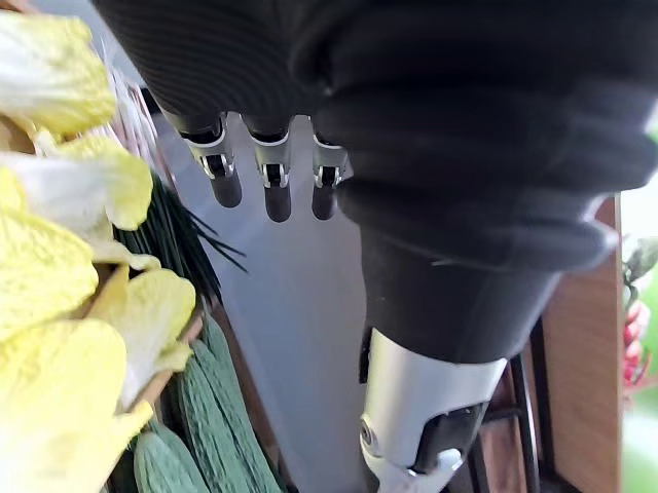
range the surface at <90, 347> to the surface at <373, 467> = 0.16m
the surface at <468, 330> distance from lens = 0.06m
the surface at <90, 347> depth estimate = 0.16m
